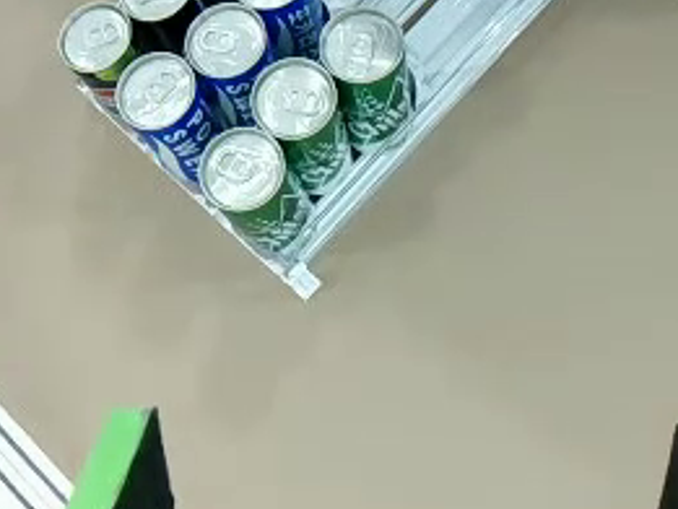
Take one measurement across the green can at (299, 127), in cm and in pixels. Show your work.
Actual size ≈ 4.2 cm
Endpoints: (279, 142), (336, 101)
Size in the image = √((336 − 279)² + (142 − 101)²) = 70 px
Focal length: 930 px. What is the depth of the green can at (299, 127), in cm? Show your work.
Distance from the camera = focal length × actual size ÷ size in the image = 930 × 4.2 ÷ 70 = 55.8 cm
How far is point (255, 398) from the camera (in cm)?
63.8
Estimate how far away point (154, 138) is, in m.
0.569
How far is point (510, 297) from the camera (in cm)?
64.8
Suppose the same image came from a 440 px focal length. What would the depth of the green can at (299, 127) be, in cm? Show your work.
Distance from the camera = focal length × actual size ÷ size in the image = 440 × 4.2 ÷ 70 = 26.4 cm
